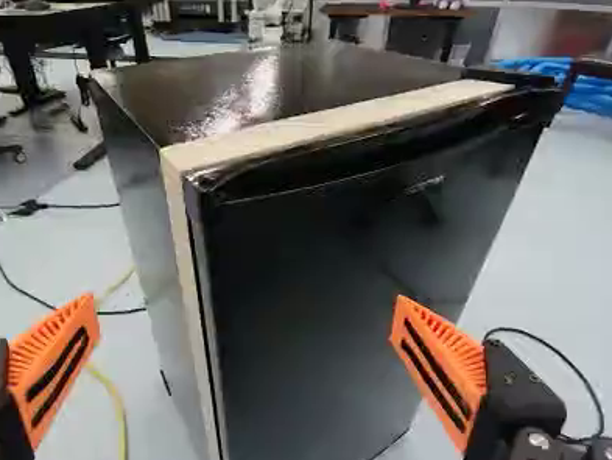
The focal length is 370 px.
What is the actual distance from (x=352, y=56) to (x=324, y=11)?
2.895 metres

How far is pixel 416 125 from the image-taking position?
14.48 inches

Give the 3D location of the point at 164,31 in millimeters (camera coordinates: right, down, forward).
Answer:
(-2335, -3273, 5790)

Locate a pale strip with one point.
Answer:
(190, 289)

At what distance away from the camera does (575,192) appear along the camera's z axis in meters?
2.000

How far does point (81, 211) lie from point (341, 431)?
1446mm

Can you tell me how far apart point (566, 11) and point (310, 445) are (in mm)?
3770

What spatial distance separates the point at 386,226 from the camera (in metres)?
0.397

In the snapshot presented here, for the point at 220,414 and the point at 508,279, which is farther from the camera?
the point at 508,279

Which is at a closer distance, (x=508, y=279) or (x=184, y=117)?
(x=184, y=117)

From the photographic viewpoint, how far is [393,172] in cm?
35.5

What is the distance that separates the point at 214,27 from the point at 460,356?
22.775 feet

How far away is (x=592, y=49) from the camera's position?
3.215m

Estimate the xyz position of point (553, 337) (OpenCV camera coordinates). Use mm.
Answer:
(715, 315, 1218)

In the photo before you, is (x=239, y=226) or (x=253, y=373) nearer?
(x=239, y=226)

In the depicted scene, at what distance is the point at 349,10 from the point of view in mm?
3020

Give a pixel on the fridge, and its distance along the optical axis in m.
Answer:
(332, 289), 0.396 m

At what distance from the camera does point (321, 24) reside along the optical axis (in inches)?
129.66

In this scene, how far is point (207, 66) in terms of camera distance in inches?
20.56

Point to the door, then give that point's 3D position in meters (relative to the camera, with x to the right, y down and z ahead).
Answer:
(301,348), at (-0.007, 0.133, 0.423)
